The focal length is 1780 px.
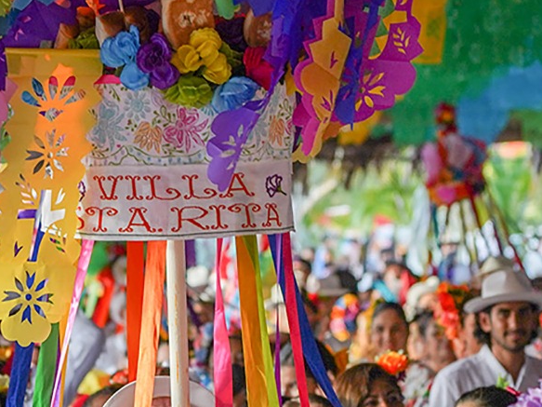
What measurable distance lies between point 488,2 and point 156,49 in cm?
679

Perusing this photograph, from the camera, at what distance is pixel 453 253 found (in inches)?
730

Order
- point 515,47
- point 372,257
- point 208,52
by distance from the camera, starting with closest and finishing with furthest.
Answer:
1. point 208,52
2. point 515,47
3. point 372,257

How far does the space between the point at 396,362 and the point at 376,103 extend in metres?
3.39

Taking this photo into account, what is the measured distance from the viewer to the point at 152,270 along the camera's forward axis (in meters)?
3.54

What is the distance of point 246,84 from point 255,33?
0.11 metres

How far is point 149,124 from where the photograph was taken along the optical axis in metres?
3.33

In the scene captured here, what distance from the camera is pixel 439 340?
885 centimetres

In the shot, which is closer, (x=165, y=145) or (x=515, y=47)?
(x=165, y=145)

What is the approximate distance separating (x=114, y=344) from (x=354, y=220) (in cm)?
4242

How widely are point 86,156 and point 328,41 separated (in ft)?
1.66

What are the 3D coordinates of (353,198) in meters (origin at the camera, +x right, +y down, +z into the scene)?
(2.41, -0.14, 52.19)

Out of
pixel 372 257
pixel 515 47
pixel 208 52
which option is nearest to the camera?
pixel 208 52

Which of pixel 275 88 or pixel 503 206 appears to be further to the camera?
pixel 503 206

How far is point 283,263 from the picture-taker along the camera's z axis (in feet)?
11.8

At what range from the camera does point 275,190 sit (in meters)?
3.47

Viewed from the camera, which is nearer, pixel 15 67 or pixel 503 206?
pixel 15 67

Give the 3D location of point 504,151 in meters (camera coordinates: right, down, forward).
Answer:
(6.58, -1.48, 50.79)

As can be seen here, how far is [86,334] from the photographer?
8853 millimetres

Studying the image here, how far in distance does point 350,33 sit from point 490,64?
8.02m

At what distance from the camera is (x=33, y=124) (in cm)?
332

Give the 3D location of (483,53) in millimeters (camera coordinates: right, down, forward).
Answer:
(1305, -920, 11001)

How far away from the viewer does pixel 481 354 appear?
7.68 metres
